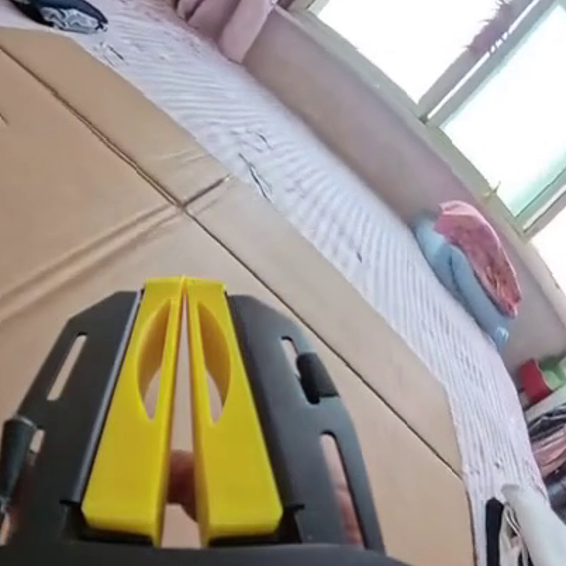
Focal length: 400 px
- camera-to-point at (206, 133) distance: 1121 mm
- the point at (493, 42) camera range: 2503 mm
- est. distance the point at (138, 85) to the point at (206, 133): 247 mm
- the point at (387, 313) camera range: 1200 mm
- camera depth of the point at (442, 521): 656 mm
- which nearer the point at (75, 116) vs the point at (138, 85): The point at (75, 116)
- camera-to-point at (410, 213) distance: 2850 mm
